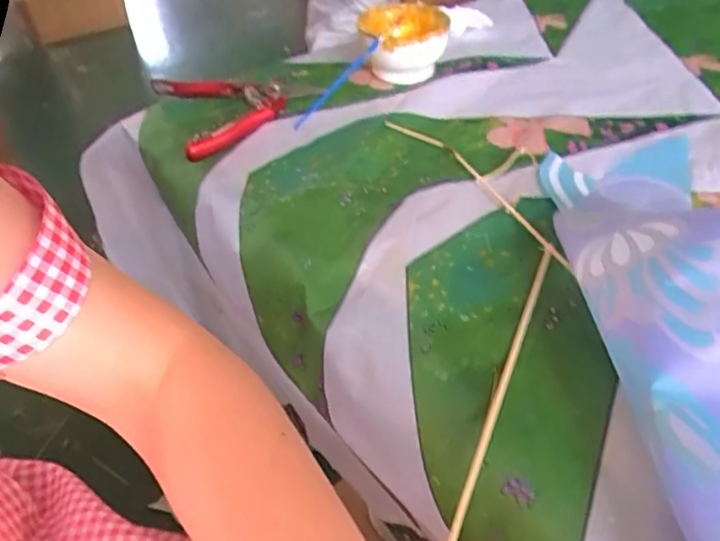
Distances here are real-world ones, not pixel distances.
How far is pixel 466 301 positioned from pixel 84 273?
9.32 inches

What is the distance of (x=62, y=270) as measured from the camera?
0.255 meters

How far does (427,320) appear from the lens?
1.313 feet

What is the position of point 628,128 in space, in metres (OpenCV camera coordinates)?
(0.255, -0.136, 0.589)

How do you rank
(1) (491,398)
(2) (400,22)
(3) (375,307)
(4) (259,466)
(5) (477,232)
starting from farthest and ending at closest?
1. (2) (400,22)
2. (5) (477,232)
3. (3) (375,307)
4. (1) (491,398)
5. (4) (259,466)

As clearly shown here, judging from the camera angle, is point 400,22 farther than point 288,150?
Yes

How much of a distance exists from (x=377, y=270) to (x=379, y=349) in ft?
0.224

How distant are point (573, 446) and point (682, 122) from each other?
1.330 feet

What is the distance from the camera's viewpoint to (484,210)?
1.595 feet

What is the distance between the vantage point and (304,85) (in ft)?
2.182

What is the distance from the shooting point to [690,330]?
314mm

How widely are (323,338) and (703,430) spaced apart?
23.6 centimetres

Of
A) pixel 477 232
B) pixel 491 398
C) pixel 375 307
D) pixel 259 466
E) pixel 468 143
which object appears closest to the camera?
pixel 259 466

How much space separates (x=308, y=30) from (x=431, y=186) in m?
2.154

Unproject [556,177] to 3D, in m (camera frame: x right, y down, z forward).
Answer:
(0.170, -0.081, 0.536)

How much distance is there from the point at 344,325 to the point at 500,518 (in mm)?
155

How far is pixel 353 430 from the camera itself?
407 millimetres

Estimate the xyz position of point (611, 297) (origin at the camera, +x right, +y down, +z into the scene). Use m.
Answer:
(0.143, 0.015, 0.351)

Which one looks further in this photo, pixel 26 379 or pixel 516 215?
pixel 516 215

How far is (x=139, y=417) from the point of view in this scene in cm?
27.9

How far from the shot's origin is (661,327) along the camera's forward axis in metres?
0.320

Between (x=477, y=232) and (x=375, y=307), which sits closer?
(x=375, y=307)

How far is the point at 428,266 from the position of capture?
42.9 centimetres
